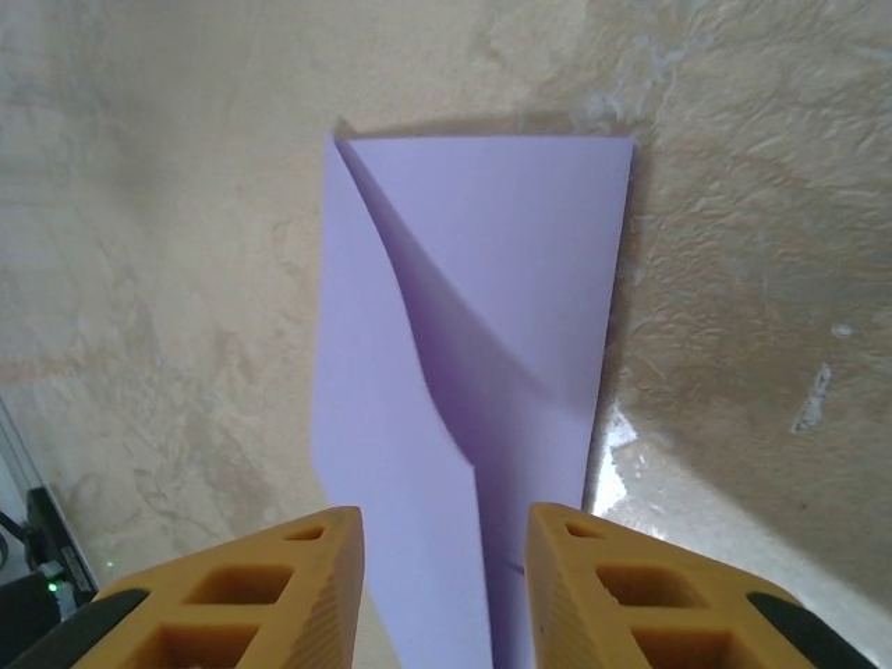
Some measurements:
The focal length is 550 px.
Camera distance of the paper plane at (475, 335)? Roughly 13.3 centimetres
What two moves in the plane normal to the approach direction would put the TCP in line with the paper plane at (475, 335)? Right by 0.7 centimetres, up by 1.2 centimetres
